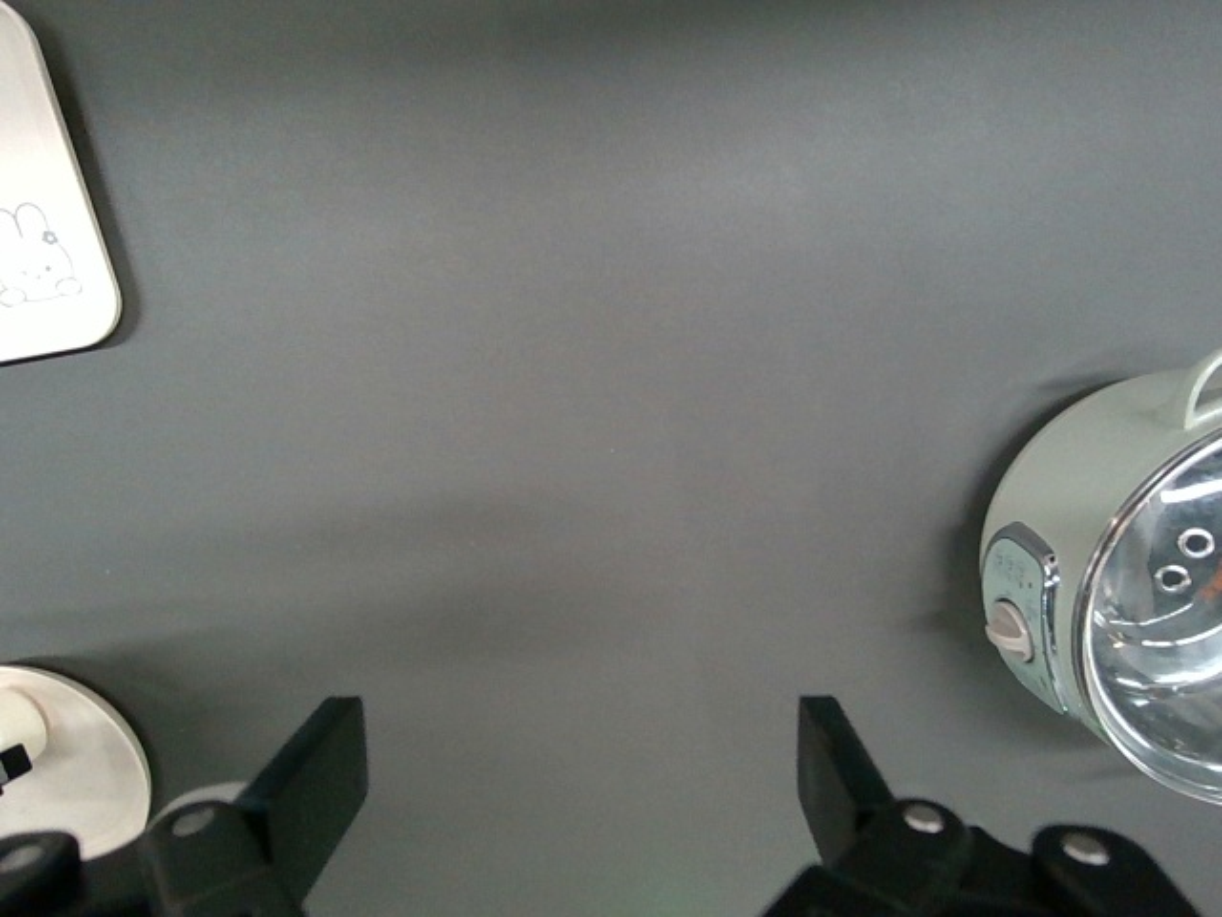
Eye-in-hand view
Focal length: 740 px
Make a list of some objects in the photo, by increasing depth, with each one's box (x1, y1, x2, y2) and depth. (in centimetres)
white electric cooking pot: [981, 350, 1222, 802]; 39.5 cm
white cutting board: [0, 2, 120, 363]; 50.5 cm
white round lid: [0, 665, 151, 860]; 58.9 cm

